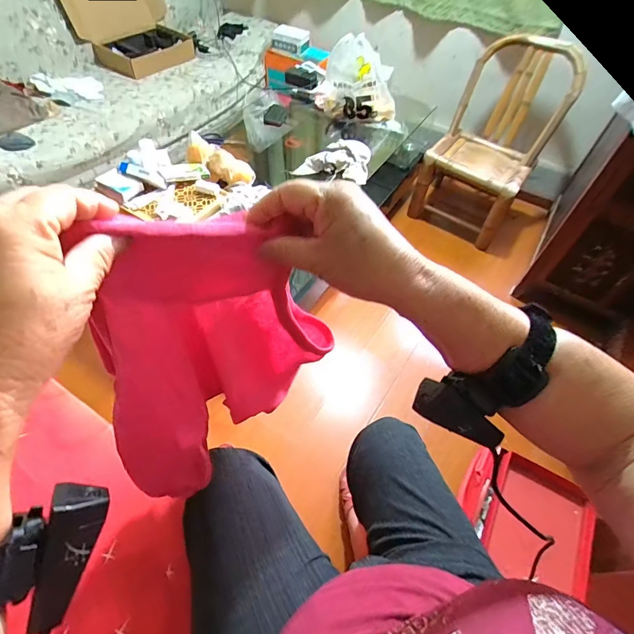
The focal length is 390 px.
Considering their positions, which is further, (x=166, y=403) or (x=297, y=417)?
(x=297, y=417)

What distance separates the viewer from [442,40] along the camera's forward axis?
172.7 cm

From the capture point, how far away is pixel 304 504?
1.17m

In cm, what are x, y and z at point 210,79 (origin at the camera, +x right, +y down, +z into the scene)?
(-54.3, -120.9, 196.5)

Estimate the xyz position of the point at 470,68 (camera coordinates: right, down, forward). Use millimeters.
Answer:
(646, -1045, 1622)

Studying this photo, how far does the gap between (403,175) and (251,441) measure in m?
1.34

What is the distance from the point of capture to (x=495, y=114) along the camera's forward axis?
5.396ft

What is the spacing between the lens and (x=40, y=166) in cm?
141.6

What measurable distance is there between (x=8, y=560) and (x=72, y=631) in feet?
1.49

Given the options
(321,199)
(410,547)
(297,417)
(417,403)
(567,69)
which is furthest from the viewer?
(567,69)

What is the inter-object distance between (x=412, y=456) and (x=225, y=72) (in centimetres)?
214.3

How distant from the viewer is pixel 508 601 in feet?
0.85

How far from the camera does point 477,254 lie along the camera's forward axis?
1809 mm

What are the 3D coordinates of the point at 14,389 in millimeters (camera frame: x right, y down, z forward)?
(-143, 34, 182)

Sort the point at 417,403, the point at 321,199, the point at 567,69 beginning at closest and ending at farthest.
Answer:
1. the point at 321,199
2. the point at 417,403
3. the point at 567,69

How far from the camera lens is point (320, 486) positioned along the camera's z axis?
3.876ft

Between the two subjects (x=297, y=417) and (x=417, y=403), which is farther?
(x=297, y=417)

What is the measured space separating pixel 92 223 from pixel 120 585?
21.02 inches

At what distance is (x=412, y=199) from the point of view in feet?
6.11

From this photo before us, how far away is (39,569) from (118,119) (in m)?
1.86

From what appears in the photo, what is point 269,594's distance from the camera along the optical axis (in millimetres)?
443

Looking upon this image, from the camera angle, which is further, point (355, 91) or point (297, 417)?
point (355, 91)

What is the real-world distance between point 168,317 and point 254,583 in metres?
0.34
